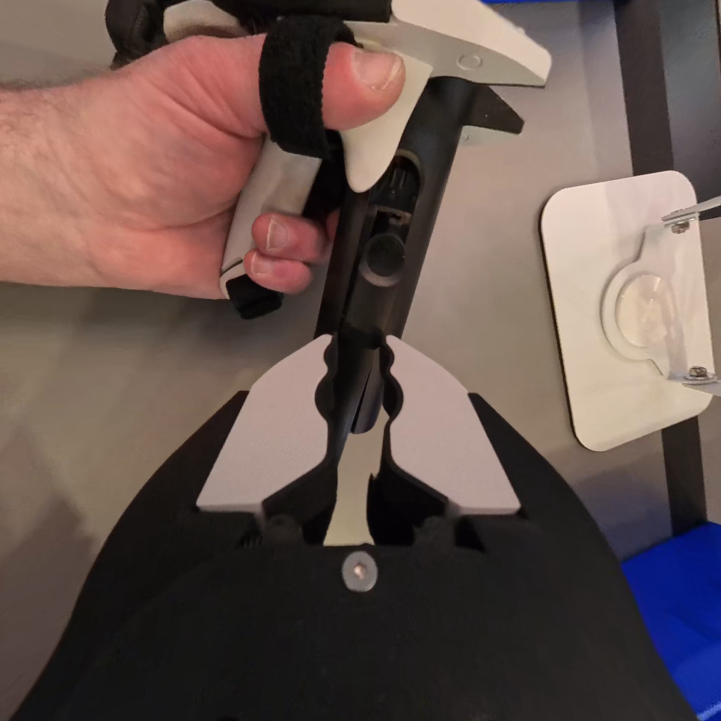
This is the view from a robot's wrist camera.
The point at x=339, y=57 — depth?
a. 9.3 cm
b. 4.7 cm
a.
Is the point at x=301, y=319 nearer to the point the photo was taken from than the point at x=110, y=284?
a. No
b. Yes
a.
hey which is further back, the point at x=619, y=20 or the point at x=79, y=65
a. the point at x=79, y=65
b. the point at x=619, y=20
b.
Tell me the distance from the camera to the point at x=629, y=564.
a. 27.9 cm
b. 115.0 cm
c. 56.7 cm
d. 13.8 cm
a.
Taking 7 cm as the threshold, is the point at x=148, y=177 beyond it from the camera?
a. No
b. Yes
b.
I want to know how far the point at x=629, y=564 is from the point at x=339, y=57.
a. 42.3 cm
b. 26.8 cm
a.
